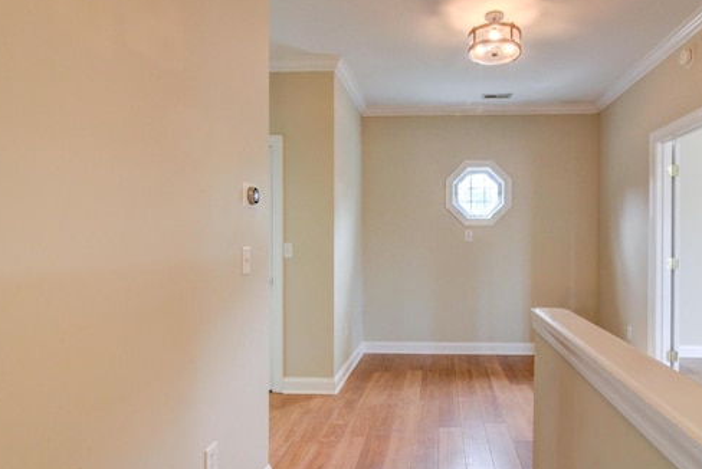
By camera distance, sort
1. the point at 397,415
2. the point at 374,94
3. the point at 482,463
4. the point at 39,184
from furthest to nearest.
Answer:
the point at 374,94 → the point at 397,415 → the point at 482,463 → the point at 39,184

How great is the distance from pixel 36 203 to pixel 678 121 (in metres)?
3.44

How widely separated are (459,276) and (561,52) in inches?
90.7

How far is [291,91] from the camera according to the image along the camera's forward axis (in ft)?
11.1

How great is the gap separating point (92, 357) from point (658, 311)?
3.58 m

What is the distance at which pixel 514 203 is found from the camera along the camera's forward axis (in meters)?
4.34

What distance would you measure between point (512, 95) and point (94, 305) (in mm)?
3937

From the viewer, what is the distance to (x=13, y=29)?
88 cm

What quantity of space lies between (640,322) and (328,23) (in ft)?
10.8

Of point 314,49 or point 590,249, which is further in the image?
point 590,249

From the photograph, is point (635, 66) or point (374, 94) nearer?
point (635, 66)

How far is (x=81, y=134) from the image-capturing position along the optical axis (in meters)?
1.04

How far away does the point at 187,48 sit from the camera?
147cm

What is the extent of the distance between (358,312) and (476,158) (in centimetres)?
204

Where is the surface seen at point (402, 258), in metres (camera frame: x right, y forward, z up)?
(0.56, 4.52, -0.26)

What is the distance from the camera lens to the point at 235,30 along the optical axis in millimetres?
1801

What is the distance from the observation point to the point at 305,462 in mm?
2336

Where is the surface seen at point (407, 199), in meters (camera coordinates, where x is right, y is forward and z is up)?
(0.62, 4.52, 0.37)

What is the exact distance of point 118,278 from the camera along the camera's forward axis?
3.76 ft

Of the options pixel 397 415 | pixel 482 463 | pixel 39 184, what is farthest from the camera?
pixel 397 415

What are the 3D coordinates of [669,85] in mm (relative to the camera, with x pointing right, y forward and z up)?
(2264, 2841, 1056)

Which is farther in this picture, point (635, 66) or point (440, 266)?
point (440, 266)

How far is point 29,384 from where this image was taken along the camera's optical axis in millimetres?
899
